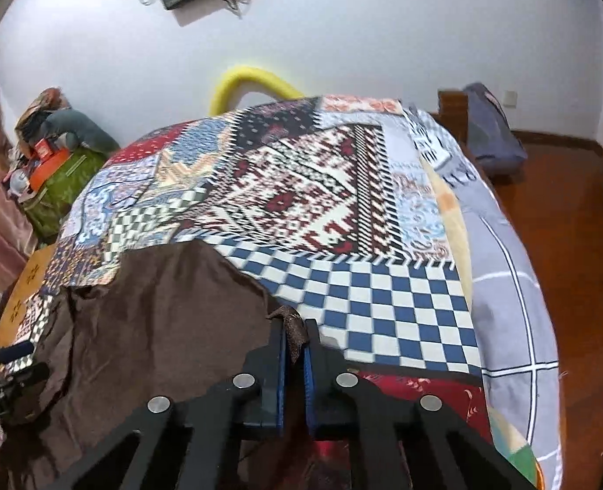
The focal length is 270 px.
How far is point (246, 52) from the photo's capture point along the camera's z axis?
0.930m

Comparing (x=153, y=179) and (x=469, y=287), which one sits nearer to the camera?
(x=469, y=287)

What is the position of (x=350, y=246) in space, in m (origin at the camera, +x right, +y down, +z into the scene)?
(0.042, 0.001, 0.231)

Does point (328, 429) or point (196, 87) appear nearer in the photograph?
point (328, 429)

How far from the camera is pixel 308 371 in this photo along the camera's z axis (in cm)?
8.1

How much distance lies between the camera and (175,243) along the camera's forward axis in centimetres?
21.1

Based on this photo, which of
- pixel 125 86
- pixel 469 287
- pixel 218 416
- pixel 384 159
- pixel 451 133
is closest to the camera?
pixel 218 416

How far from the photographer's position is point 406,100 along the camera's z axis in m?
1.049

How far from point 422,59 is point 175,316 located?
1268mm

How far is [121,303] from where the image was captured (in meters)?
0.189

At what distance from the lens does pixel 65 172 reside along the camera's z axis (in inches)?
39.59

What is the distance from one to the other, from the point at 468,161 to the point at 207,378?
416 millimetres

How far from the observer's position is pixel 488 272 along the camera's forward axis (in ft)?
0.619

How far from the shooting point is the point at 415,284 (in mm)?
185

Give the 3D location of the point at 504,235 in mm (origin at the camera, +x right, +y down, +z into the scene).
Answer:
(207, -13, 219)

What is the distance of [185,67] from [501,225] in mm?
1308

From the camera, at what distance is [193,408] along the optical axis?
0.193 ft

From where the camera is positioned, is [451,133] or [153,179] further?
[451,133]

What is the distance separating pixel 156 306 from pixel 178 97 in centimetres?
128.4

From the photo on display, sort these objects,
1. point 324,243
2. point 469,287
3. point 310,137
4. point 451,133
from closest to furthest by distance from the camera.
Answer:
point 469,287, point 324,243, point 310,137, point 451,133

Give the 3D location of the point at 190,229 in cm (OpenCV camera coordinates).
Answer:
(-10.4, -1.6, 24.1)

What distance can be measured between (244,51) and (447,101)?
87.8 centimetres

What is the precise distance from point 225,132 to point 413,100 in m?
1.003
